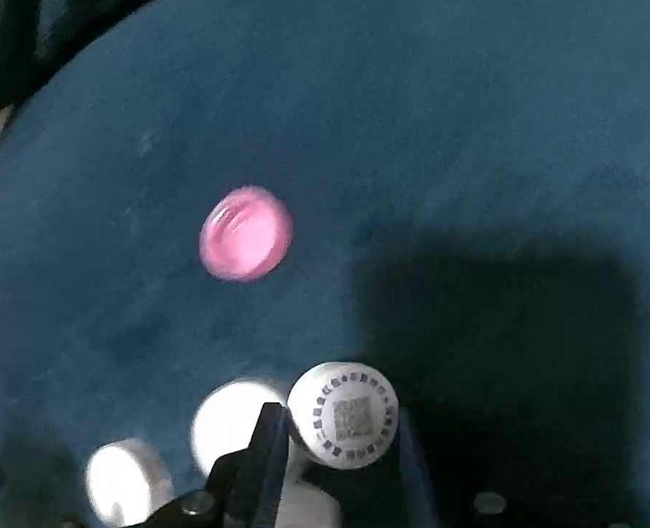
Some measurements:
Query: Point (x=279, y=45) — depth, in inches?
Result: 8.4 in
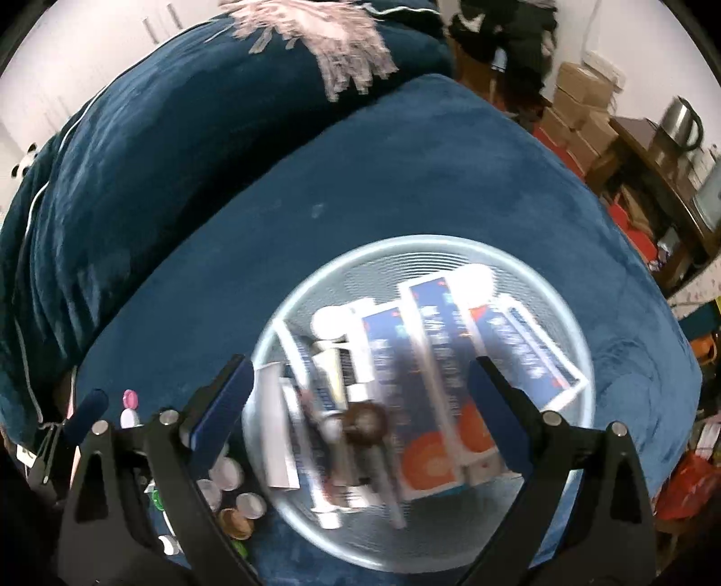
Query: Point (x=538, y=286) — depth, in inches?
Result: 6.6 in
